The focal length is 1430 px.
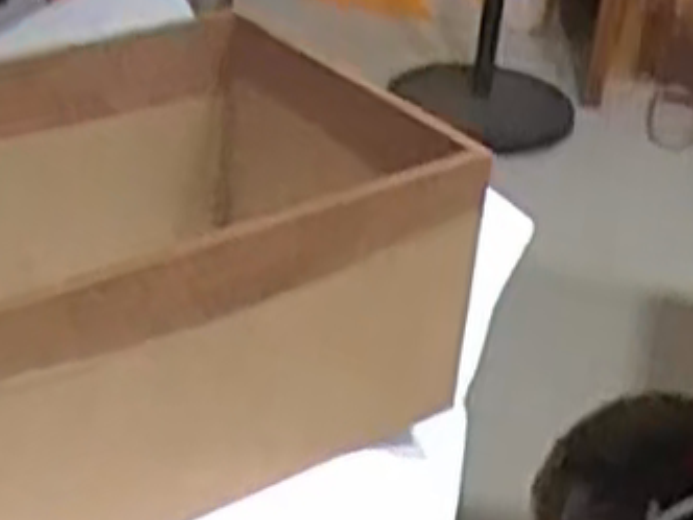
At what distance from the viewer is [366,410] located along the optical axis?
2.034 ft

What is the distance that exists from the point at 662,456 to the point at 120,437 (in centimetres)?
94.4

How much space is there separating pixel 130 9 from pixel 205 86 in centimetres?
10.4

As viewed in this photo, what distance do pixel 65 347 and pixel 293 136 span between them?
0.204m

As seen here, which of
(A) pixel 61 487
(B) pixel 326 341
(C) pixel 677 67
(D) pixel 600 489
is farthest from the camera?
(D) pixel 600 489

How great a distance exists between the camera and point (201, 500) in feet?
1.894

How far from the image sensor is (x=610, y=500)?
1356mm

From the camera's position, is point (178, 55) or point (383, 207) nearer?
point (383, 207)

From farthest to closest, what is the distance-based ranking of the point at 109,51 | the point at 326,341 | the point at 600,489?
the point at 600,489 > the point at 109,51 > the point at 326,341

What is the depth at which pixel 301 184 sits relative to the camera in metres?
0.651

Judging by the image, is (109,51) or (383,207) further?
(109,51)

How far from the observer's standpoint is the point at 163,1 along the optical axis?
2.480ft

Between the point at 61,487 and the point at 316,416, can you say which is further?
the point at 316,416

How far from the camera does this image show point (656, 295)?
204.6 cm

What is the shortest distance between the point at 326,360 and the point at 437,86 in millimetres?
1810

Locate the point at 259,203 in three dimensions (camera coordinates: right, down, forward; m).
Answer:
(-0.041, -0.026, 0.674)

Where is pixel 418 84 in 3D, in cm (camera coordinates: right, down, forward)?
(12.0, -29.2, 242.9)

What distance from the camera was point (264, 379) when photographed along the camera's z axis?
1.863 ft

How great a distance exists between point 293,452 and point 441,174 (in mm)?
146

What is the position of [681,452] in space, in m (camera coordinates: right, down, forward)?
(0.318, 0.182, 1.367)

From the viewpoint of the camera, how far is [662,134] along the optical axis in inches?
98.76

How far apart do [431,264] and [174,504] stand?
0.141 metres

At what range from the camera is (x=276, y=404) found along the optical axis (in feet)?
1.921
